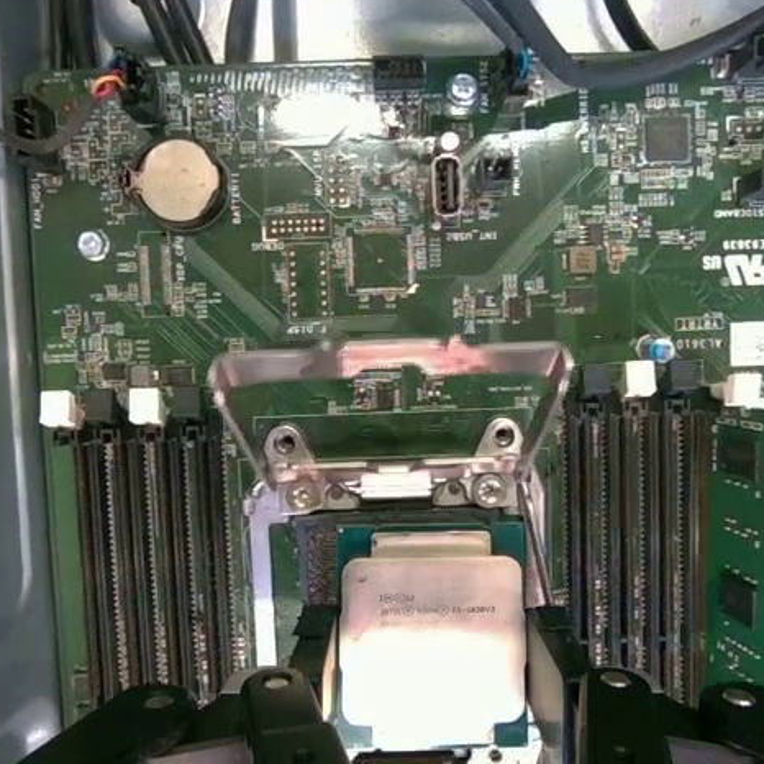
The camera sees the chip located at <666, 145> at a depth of 6.5 in.
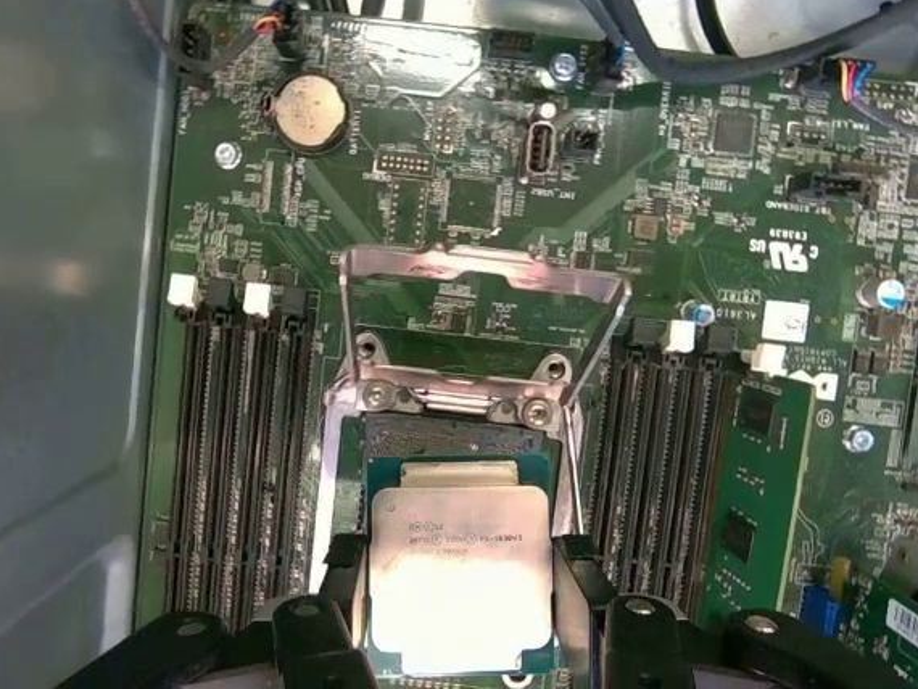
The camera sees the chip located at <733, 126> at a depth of 7.3 in.
